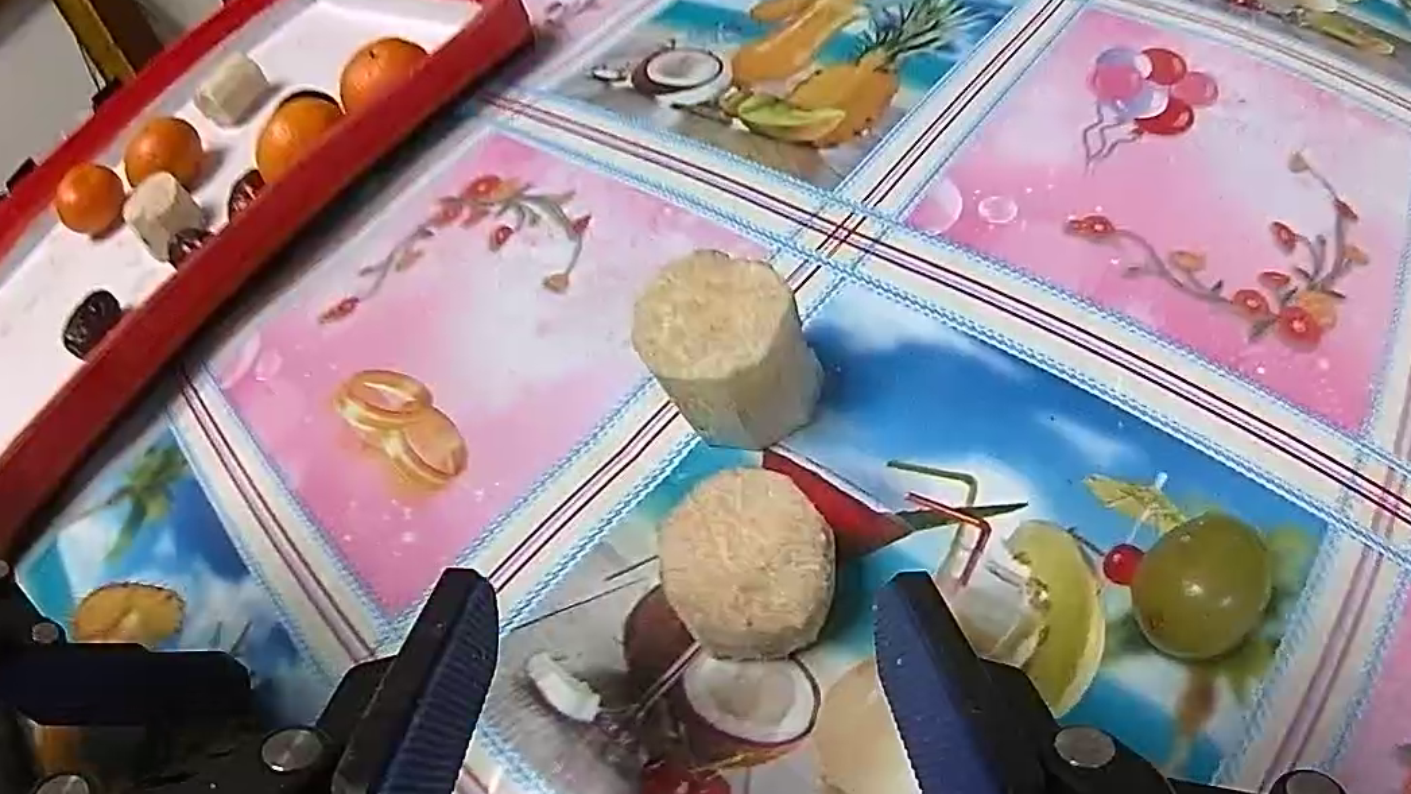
If an object at the centre and the pale sugarcane chunk located at (155, 209) were listed from left to right, would the pale sugarcane chunk located at (155, 209) be listed before or after the centre object? Before
To approach the beige chunk located at (745, 550) from the side away from the pale sugarcane chunk located at (155, 209), do I come in from the left or right, in the camera view? Right
Ranking the objects by how close they appear to the image's bottom edge, closest first, does the beige chunk located at (745, 550) rank above the pale sugarcane chunk located at (155, 209)? Yes
